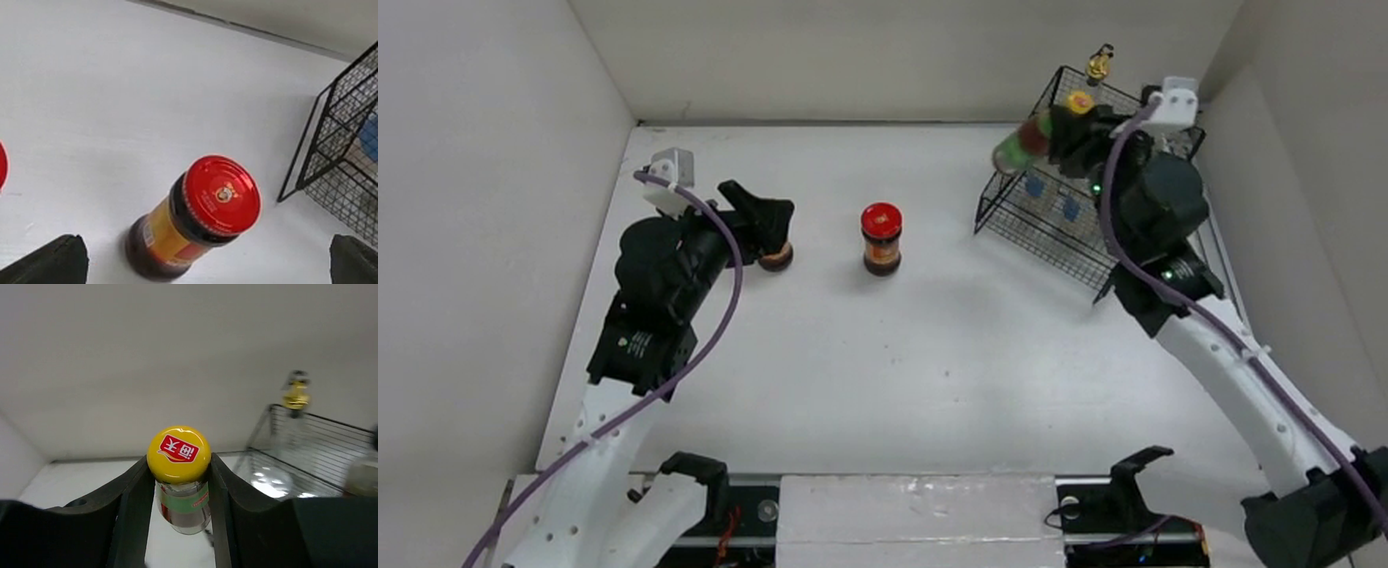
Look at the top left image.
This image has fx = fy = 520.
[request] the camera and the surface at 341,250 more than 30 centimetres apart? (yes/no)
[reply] No.
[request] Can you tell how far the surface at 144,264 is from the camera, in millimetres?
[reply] 442 millimetres.
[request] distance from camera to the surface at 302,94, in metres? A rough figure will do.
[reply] 0.73 metres.
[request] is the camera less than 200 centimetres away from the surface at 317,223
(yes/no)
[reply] Yes.
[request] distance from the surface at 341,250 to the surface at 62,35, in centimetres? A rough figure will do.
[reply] 50 centimetres.
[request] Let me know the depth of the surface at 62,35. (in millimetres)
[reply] 576 millimetres.
